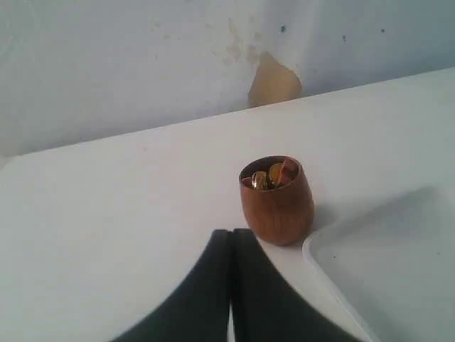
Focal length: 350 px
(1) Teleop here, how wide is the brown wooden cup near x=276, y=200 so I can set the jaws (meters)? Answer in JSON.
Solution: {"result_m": 0.071}
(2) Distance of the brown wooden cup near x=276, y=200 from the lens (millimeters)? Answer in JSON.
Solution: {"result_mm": 334}
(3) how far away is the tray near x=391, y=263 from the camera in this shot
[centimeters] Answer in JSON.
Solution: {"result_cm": 31.7}
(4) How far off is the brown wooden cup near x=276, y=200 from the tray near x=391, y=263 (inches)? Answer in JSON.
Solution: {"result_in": 4.5}
